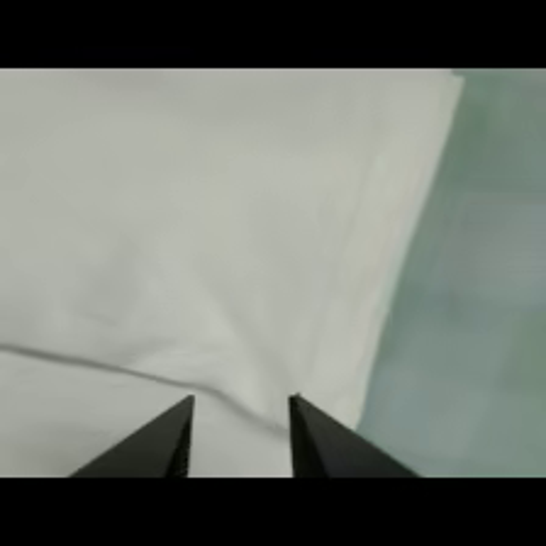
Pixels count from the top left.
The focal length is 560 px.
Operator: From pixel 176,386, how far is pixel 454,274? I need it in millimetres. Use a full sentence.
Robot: A straight line from pixel 176,386 to pixel 454,274 would be 137 mm long.
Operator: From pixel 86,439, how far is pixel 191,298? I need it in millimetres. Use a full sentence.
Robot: A straight line from pixel 86,439 to pixel 191,298 would be 106 mm long.
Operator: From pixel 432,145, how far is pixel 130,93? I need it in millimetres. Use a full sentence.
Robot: A straight line from pixel 432,145 to pixel 130,93 would be 120 mm long.
